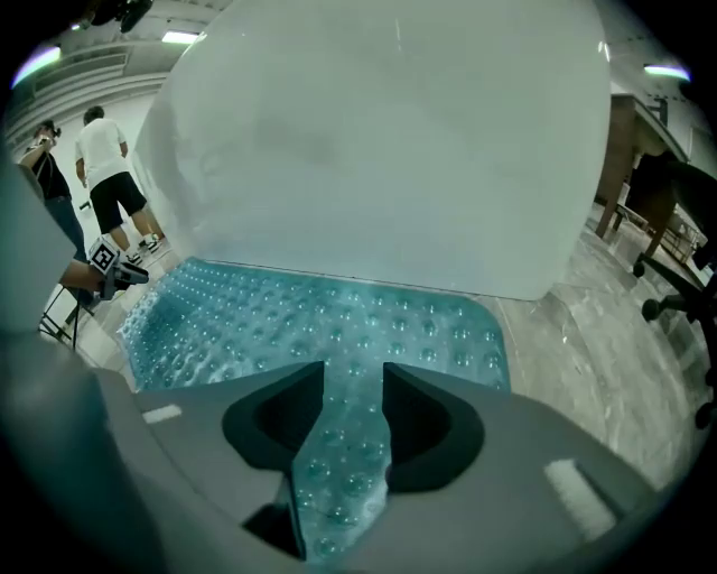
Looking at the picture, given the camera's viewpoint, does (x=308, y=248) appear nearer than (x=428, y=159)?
No

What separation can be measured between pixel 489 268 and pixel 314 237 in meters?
0.301

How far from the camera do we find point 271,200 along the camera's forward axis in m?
0.275

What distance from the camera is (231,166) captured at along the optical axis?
0.248 m

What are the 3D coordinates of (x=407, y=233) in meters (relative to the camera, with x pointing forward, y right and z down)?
(0.244, 0.078, -0.071)

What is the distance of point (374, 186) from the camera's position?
0.215m

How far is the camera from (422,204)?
0.211 metres

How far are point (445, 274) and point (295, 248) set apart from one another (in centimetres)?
28.3

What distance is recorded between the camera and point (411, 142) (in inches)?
6.55

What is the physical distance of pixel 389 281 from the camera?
1.010ft

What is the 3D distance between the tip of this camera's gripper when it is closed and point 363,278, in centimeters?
22.3

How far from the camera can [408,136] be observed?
0.533 ft

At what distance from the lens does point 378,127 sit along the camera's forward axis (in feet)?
0.541

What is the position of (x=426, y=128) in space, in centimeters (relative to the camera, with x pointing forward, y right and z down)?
(15.0, 8.3, -17.8)

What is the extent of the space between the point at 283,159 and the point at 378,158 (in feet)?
0.482

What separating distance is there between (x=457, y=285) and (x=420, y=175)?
18.6 centimetres

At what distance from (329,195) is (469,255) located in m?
0.232

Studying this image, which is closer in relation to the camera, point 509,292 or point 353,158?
point 353,158

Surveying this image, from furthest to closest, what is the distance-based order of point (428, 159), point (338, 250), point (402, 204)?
point (338, 250) → point (402, 204) → point (428, 159)

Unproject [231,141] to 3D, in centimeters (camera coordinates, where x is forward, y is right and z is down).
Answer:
(21.5, -22.3, -25.3)

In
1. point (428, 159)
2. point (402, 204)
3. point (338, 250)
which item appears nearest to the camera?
point (428, 159)

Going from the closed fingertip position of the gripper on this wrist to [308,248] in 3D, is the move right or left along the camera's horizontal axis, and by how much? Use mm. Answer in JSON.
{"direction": "left", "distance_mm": 82}

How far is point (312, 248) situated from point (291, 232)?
0.162 ft

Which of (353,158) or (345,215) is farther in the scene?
(345,215)

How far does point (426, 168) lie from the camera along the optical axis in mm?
181

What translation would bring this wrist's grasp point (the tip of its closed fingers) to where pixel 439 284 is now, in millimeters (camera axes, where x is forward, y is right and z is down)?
(170, 153, -48)
